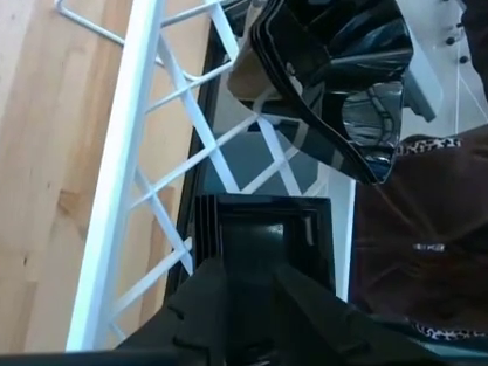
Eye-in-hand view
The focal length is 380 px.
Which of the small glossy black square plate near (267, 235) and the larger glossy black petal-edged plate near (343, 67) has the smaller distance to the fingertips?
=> the small glossy black square plate
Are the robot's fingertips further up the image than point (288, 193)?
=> no
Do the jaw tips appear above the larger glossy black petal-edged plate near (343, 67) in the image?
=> no
